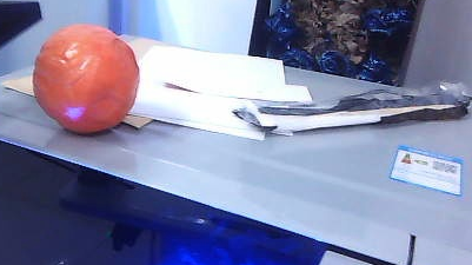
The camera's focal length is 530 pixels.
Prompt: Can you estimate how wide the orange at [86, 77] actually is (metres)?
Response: Best guess: 0.07 m.

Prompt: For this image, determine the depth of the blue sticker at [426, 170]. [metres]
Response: 0.38 m, roughly.

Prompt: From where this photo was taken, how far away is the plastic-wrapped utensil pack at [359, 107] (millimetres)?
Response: 455 mm from the camera.

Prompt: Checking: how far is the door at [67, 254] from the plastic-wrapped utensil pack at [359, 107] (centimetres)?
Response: Approximately 27 cm.

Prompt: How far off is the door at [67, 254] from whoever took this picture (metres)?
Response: Estimated at 0.39 m.

